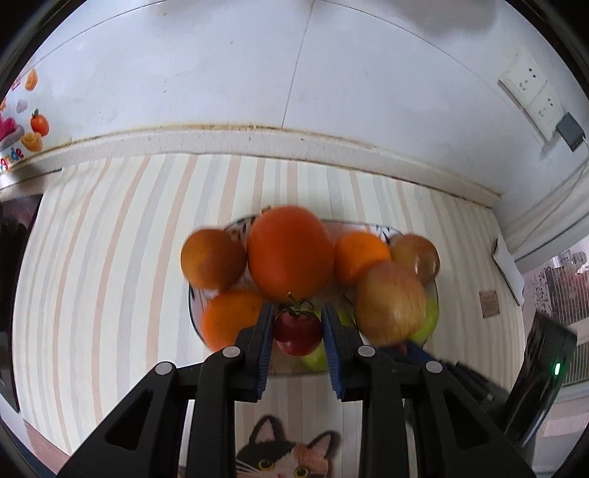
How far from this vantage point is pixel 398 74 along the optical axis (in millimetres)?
190

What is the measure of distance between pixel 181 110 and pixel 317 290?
0.925ft

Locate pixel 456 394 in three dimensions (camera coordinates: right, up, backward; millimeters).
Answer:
(52, -47, -47)

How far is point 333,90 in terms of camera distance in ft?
0.74

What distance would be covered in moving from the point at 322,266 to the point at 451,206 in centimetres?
35.4

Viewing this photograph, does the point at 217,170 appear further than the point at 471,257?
No

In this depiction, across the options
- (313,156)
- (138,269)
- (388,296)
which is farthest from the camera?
(313,156)

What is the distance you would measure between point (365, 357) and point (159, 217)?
268 mm

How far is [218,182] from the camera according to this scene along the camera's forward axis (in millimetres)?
277

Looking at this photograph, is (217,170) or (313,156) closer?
(217,170)

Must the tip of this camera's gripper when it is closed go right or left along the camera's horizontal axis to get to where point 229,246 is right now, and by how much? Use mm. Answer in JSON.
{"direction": "left", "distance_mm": 51}

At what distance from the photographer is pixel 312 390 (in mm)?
197

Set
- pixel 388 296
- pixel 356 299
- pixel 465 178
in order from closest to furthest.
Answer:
pixel 388 296 → pixel 356 299 → pixel 465 178

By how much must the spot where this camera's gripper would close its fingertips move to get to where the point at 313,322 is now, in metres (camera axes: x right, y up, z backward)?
(0.010, -0.003, 0.018)

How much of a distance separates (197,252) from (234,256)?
2.9cm

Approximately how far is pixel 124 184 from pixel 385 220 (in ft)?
1.26

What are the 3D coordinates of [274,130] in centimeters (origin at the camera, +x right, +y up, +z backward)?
(-2.9, 16.4, -27.8)

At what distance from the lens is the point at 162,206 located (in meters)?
0.25

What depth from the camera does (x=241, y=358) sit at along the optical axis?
2.87 inches

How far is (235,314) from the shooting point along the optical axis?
0.16m

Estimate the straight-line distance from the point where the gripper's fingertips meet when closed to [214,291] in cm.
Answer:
7.5

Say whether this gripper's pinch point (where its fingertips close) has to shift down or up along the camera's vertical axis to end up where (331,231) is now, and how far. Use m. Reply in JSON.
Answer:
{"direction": "up", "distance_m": 0.055}

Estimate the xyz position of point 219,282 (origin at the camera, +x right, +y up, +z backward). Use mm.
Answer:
(-59, -26, -166)

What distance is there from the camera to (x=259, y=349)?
79 mm

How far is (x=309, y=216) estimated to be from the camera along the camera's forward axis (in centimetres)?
18.9

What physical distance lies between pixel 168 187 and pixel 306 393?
0.978 feet

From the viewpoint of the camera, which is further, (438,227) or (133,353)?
(438,227)
